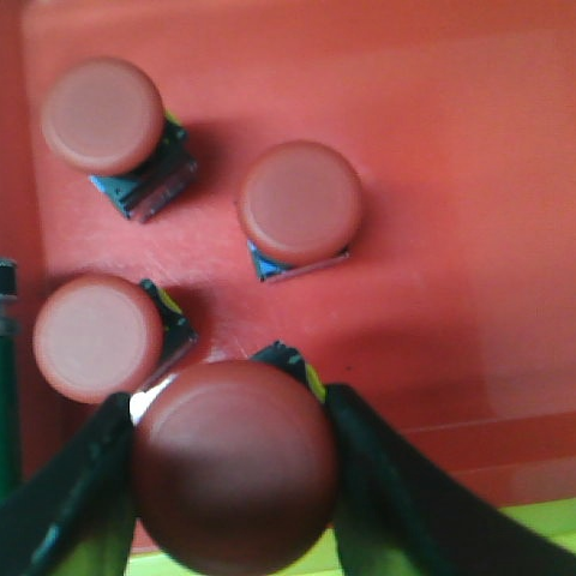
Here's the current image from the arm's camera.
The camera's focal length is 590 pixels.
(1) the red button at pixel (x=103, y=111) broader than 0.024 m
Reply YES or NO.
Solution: YES
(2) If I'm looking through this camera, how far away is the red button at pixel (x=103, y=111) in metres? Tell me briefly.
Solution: Roughly 0.19 m from the viewpoint.
